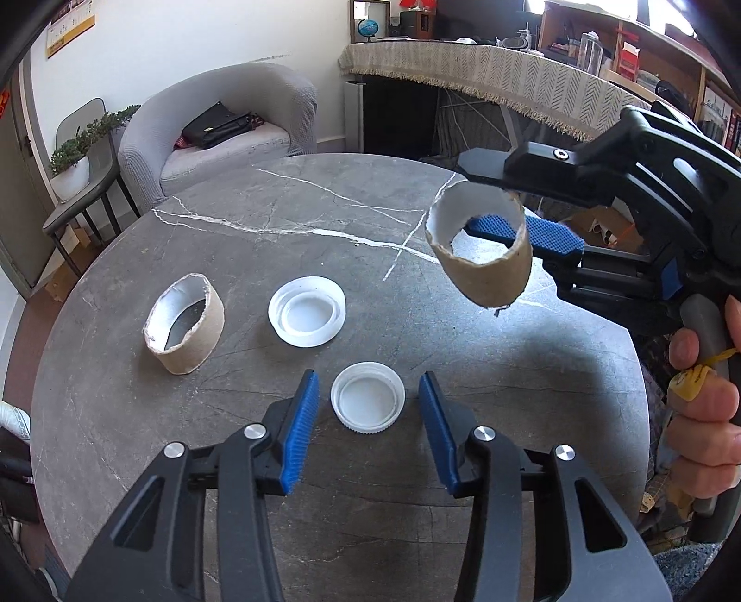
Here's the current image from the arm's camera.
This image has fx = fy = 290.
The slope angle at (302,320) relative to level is 7 degrees.
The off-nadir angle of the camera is 39 degrees.
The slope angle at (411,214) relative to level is 0 degrees.
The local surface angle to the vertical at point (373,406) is 90 degrees.
